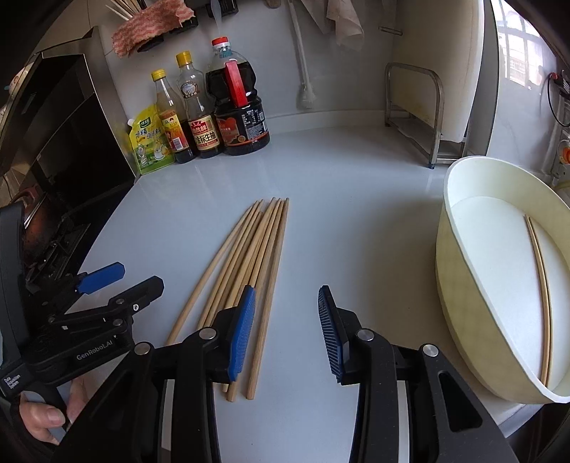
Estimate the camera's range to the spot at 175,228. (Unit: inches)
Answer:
12in
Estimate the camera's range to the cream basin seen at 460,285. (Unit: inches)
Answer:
4in
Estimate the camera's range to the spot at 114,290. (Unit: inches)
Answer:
9in
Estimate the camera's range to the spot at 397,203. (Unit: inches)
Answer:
10in
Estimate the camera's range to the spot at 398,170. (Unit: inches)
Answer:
12in
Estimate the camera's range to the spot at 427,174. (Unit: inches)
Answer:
11in
